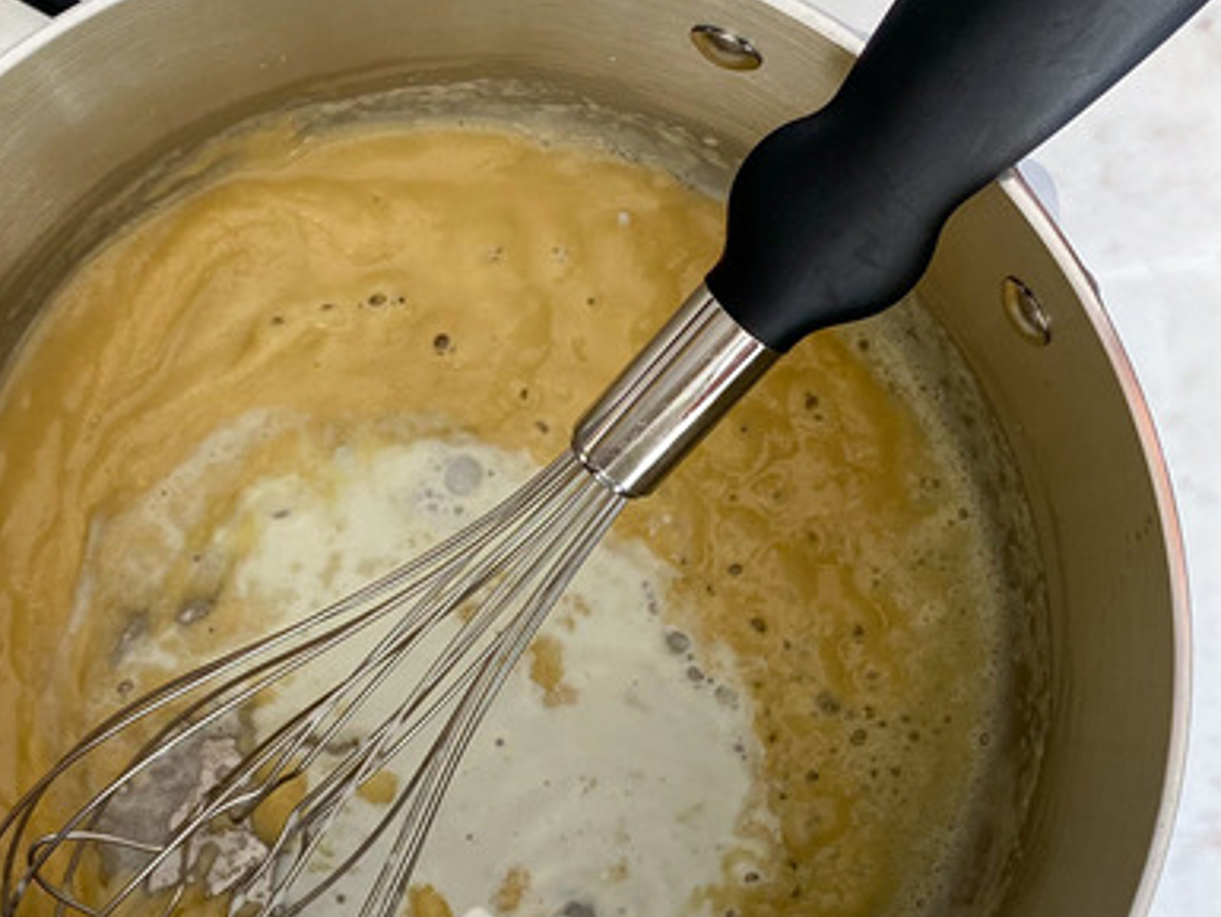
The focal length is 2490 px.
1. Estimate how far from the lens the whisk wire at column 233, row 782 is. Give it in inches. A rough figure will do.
16 inches
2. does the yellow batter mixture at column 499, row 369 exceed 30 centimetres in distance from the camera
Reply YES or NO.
YES
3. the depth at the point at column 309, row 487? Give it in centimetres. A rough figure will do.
45 centimetres
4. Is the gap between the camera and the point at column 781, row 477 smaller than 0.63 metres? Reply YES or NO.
YES
